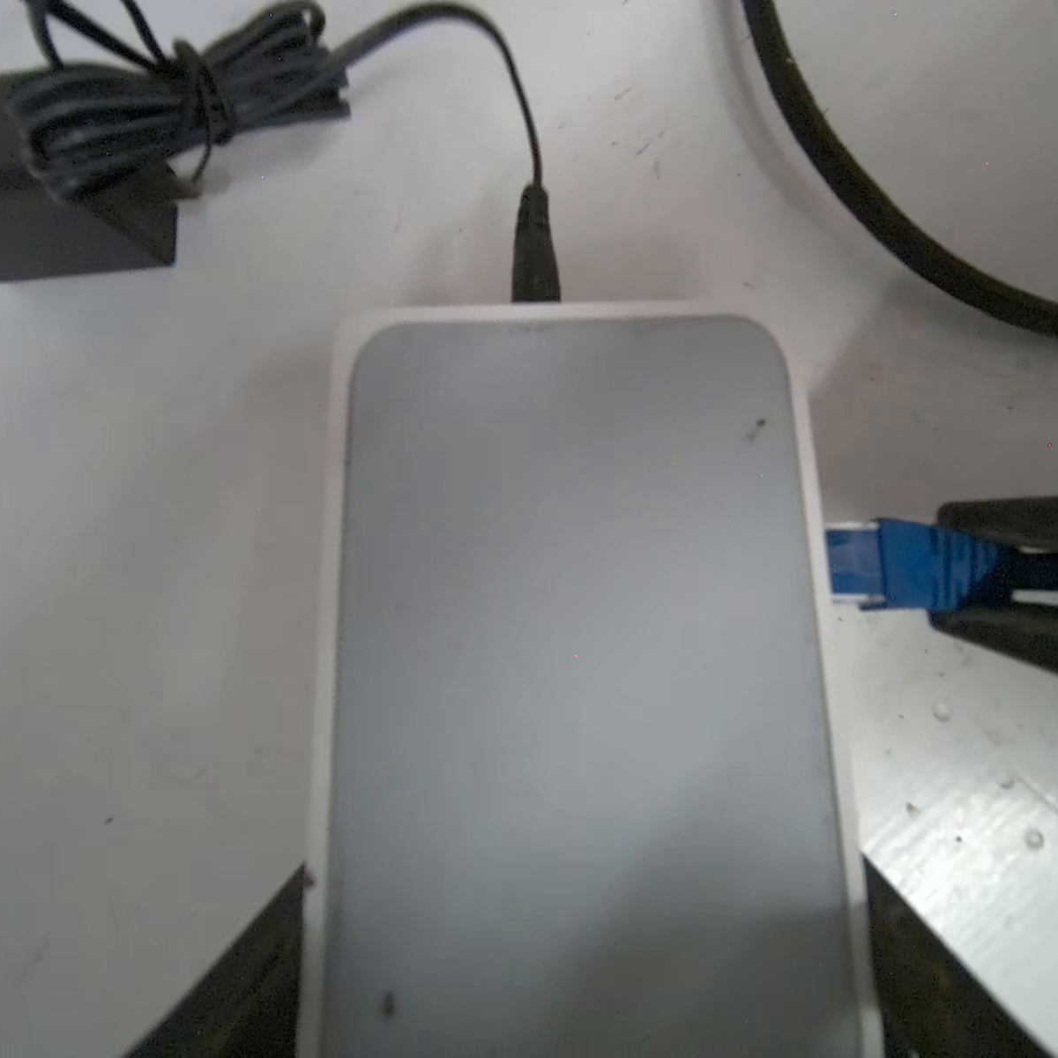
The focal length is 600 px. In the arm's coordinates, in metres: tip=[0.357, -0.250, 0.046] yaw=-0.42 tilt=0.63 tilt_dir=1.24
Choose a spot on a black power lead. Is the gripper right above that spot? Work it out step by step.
Black power lead: at (1018, 306)
Going straight down, the gripper lands at: (577, 860)
Error right in the picture ≈ 0.094 m
Error up in the picture ≈ 0.097 m
Picture right, in the arm's axes = (cos(yaw), sin(yaw)) = (cos(-0.42), sin(-0.42)) = (0.913, -0.408)
Picture up, in the arm's axes = (-sin(yaw), cos(yaw)) = (0.408, 0.913)
Move = error right × picture right + error up × picture up = 0.094 × (0.913, -0.408) + 0.097 × (0.408, 0.913) = (0.125, 0.050) m
Target = tip + move = (0.357, -0.250) + (0.125, 0.050) = (0.482, -0.200) m
Distance to move = √(0.125² + 0.050²) = 0.135 m
Lined up (within 0.02 m)? 0.135 ≥ 0.02, so no
